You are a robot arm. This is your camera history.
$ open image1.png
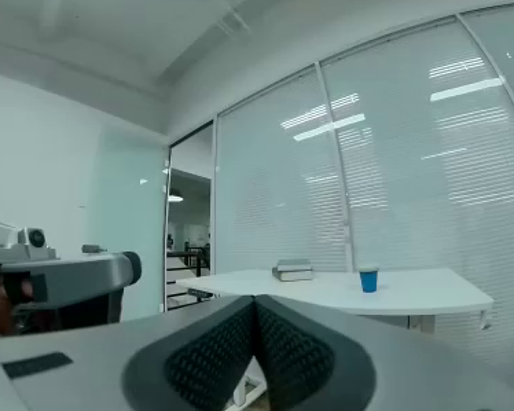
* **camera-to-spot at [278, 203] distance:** 143 cm.
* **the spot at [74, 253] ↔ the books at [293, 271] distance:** 192 cm.
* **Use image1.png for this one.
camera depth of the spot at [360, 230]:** 108 cm.
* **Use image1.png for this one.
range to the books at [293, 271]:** 96 cm.
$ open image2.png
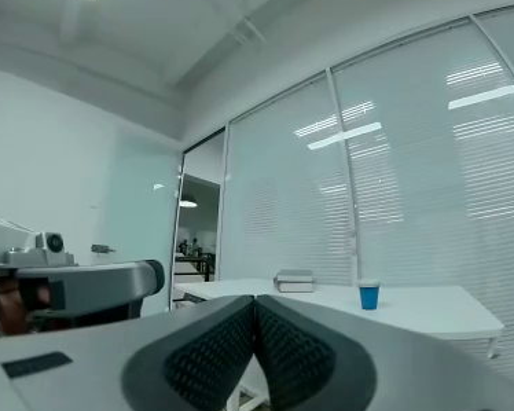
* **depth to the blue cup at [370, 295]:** 58 cm.
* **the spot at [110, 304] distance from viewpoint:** 12 cm.
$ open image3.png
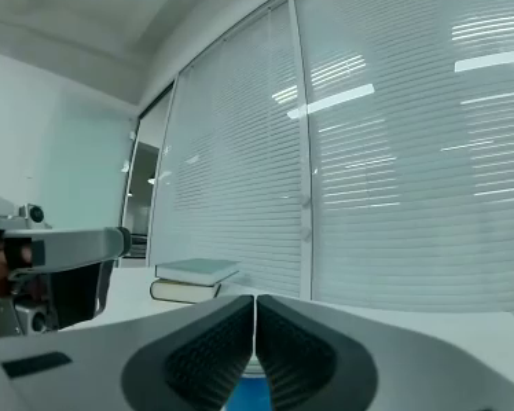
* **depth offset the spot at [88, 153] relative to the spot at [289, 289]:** 104 cm.
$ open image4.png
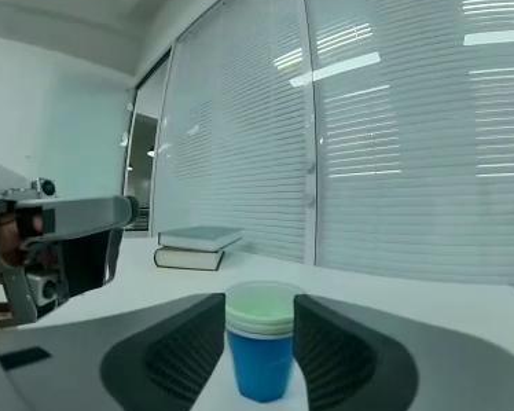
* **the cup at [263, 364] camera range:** 12 cm.
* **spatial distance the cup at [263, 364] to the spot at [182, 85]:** 143 cm.
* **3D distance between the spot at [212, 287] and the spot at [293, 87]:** 66 cm.
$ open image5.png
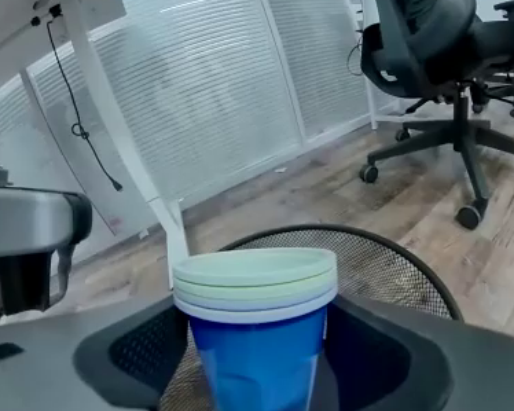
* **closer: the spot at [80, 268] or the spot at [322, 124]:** The spot at [80, 268].
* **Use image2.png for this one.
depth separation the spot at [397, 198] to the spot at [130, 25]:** 84 cm.
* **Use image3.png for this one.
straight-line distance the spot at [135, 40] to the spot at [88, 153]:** 157 cm.
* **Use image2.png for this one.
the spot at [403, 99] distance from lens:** 98 cm.
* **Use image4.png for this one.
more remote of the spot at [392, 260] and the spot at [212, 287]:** The spot at [392, 260].
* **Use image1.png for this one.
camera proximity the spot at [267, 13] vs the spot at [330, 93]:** The spot at [330, 93].
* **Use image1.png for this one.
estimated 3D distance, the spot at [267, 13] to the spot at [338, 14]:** 92 cm.
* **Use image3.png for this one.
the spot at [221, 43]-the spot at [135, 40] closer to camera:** The spot at [221, 43].
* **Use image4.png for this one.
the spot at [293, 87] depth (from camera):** 65 cm.
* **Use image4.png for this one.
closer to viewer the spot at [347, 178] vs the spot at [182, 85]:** The spot at [347, 178].
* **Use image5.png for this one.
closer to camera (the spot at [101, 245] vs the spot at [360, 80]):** The spot at [101, 245].
